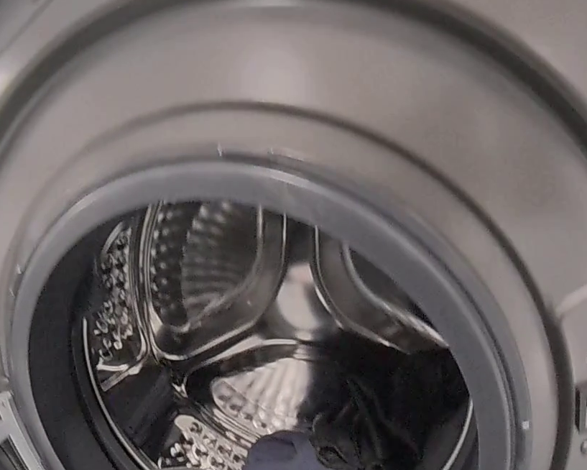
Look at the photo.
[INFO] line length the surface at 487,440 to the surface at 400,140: 12.5 centimetres
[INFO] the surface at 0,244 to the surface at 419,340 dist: 40.9 centimetres
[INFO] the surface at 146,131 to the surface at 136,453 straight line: 28.9 centimetres
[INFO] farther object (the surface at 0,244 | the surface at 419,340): The surface at 419,340
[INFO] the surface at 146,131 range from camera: 15.9 centimetres
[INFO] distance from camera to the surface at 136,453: 28.4 centimetres
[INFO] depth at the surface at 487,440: 13.9 centimetres
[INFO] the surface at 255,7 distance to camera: 13.7 centimetres
